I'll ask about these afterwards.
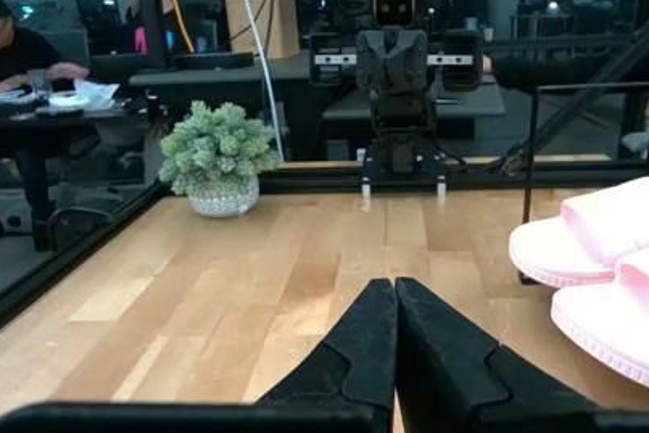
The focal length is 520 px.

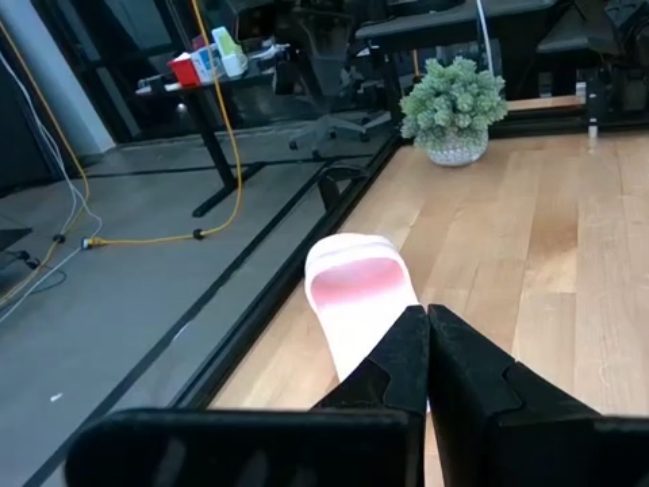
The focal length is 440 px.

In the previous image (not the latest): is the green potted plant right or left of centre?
left
